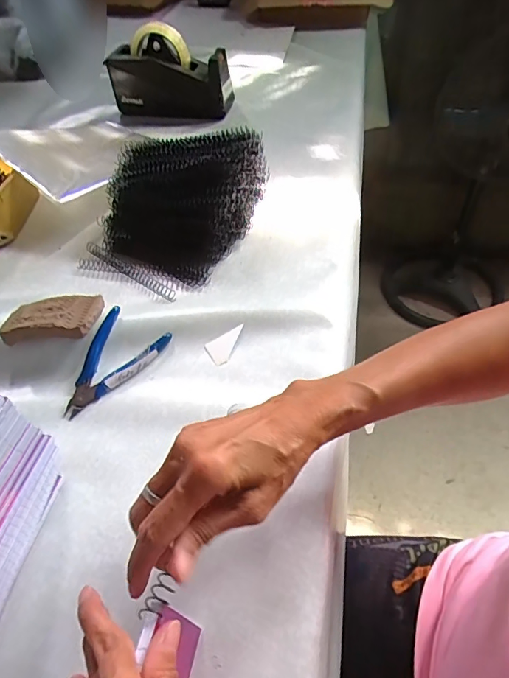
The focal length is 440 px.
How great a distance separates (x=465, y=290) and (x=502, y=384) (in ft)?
4.73

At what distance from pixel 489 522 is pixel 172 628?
116.4 centimetres

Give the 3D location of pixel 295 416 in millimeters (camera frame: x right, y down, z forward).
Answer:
(25, 47, 269)

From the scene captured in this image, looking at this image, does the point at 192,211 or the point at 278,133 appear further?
the point at 278,133

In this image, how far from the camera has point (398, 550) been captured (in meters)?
0.45

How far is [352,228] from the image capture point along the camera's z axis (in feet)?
1.88

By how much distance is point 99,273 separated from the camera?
1.774ft

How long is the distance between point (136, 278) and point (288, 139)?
0.39 meters

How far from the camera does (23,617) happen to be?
0.30m

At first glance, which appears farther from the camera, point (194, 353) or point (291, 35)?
point (291, 35)

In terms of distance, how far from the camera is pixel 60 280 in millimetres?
545

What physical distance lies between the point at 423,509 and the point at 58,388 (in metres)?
1.05

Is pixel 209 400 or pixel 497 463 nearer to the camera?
pixel 209 400

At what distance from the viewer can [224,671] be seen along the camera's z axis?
27.4cm

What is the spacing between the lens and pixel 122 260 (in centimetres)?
54.9

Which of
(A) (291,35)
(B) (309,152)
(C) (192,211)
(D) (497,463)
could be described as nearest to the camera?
(C) (192,211)

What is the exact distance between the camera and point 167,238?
53.4cm

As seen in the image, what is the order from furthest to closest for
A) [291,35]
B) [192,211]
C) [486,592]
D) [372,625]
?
[291,35] → [192,211] → [372,625] → [486,592]

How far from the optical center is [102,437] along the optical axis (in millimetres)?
390

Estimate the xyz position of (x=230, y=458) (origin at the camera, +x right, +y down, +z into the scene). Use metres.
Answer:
(-0.013, 0.064, 0.236)

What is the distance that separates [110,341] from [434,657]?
1.304 ft

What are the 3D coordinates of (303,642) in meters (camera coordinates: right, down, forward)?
(0.031, 0.193, 0.280)

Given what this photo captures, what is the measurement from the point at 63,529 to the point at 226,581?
0.439ft
